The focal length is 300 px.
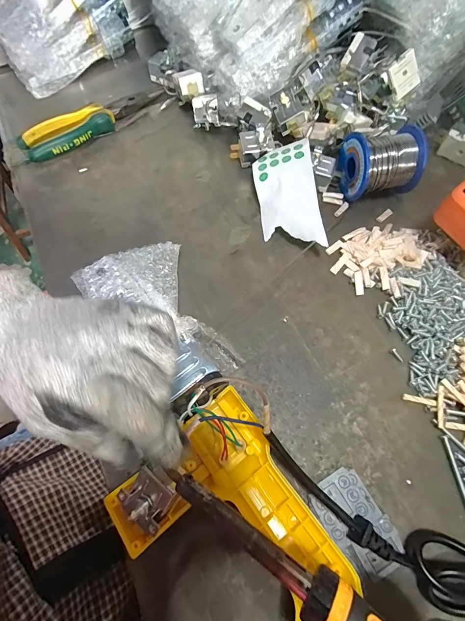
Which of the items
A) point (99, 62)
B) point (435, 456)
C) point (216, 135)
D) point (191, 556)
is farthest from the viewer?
point (99, 62)

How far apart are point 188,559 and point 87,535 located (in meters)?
0.181

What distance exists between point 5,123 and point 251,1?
34.4cm

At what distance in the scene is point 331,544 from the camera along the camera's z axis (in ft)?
0.634

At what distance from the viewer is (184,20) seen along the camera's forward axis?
332 millimetres

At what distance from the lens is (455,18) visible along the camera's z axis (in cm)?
30.8

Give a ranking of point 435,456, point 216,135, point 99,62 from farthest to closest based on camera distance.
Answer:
point 99,62 > point 216,135 > point 435,456

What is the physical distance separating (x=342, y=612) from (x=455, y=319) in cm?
23.6

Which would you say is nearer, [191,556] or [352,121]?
[191,556]

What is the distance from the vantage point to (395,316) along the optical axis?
283 mm

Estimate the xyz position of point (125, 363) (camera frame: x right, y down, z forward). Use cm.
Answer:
(-5.7, 2.8, 16.1)

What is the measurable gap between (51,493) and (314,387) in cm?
31.4

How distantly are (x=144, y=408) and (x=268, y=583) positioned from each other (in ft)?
0.561

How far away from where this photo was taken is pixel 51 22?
37.3 centimetres

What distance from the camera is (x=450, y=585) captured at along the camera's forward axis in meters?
0.198

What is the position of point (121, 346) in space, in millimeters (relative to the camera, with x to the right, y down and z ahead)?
(-61, 19, 166)

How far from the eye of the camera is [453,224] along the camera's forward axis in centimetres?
26.7

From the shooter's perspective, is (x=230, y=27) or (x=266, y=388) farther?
(x=230, y=27)

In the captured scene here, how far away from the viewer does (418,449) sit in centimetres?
24.3

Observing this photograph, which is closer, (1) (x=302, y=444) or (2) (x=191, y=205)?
(1) (x=302, y=444)

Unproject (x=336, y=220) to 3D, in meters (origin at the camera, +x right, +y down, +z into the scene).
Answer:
(0.112, -0.097, 0.327)

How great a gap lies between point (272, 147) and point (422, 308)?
0.229m

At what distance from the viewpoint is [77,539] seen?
0.320m
